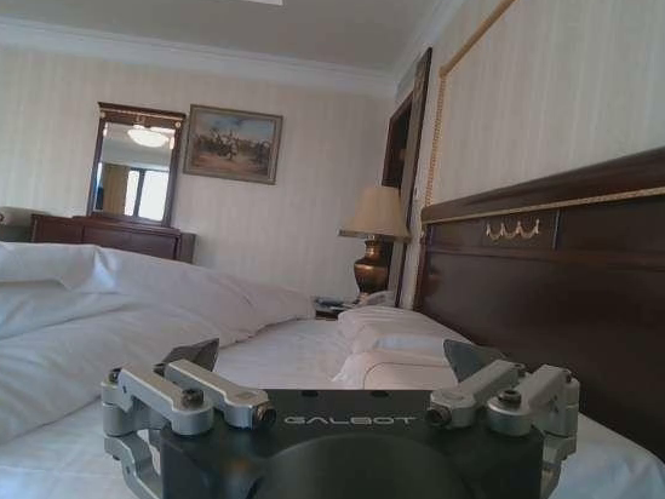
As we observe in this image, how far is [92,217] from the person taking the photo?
3926mm

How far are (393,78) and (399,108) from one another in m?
0.49

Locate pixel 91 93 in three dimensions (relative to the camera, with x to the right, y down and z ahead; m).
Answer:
(-2.094, -1.355, 3.976)

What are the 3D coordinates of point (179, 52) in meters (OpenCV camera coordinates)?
(-1.333, -1.722, 4.031)

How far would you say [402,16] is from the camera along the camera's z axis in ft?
10.30

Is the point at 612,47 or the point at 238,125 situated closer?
the point at 612,47

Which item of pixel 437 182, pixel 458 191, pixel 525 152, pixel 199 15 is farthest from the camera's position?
pixel 199 15

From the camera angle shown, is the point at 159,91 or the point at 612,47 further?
the point at 159,91

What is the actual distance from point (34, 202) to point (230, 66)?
2078mm

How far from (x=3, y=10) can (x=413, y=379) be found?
4498 mm

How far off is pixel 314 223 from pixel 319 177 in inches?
16.03

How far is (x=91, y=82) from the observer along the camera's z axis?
3.97 meters

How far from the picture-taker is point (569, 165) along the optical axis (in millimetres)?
1280

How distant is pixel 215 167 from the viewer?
407.4cm

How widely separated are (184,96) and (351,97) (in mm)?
1464

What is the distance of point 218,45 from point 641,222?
3.77 meters

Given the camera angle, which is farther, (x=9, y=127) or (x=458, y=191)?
(x=9, y=127)

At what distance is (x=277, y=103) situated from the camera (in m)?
4.12

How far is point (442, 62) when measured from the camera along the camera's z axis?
8.961ft

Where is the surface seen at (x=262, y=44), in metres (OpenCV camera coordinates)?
(-0.580, -1.696, 3.842)

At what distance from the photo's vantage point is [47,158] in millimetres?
3957

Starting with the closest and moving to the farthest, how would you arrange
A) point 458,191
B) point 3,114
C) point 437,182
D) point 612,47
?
point 612,47 → point 458,191 → point 437,182 → point 3,114

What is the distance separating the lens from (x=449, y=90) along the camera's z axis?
251.2 centimetres
